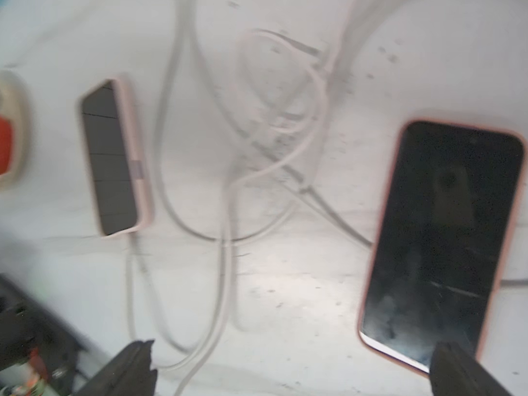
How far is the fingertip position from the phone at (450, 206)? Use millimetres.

154

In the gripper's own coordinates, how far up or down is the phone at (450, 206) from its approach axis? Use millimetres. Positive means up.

-23

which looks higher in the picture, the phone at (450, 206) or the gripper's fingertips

the phone at (450, 206)

